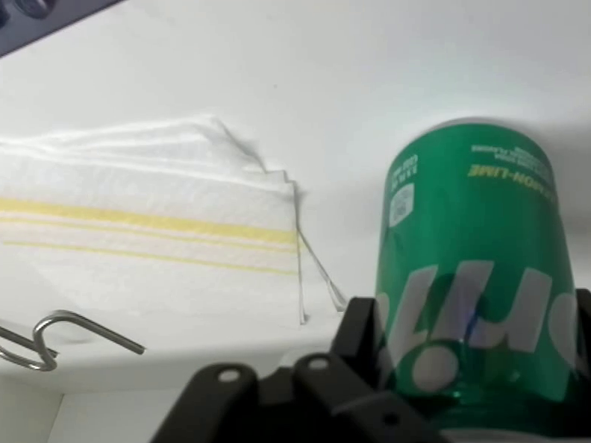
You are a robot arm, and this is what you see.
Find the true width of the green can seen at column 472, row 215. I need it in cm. Approximately 5.4 cm.
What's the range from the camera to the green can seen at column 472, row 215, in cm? Maybe 14.8 cm.
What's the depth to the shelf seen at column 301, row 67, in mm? It's 159 mm away.
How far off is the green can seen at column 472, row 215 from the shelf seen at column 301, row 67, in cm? ~6.6 cm
